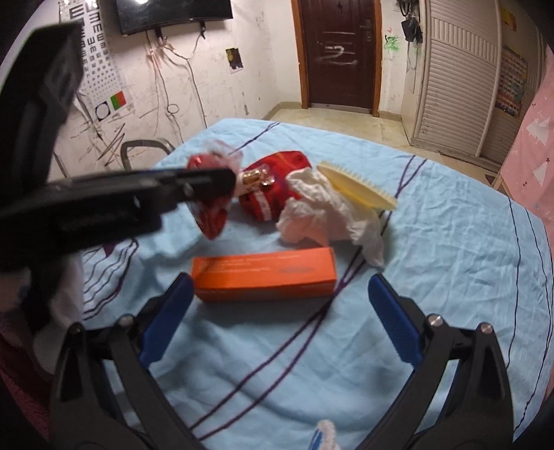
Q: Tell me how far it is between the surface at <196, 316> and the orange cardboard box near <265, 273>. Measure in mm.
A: About 60 mm
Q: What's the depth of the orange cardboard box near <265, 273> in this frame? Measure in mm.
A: About 123 mm
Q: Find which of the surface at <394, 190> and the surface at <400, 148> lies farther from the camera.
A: The surface at <400, 148>
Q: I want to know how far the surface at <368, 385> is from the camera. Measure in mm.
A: About 87 mm
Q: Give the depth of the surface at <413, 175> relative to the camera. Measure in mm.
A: About 203 mm
